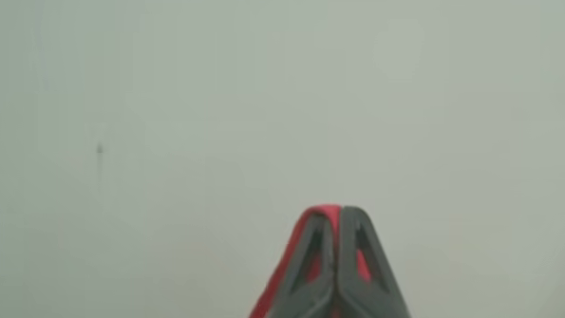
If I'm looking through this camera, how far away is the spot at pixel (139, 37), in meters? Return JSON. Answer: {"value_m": 0.346}
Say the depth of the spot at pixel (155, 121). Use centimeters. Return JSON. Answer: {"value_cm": 36.5}
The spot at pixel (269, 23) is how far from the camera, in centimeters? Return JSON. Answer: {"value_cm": 37.4}
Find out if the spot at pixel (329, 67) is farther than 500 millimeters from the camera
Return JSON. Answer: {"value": false}
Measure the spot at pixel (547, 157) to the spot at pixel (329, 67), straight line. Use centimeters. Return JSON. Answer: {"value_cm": 23.9}
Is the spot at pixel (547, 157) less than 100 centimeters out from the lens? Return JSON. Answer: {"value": true}
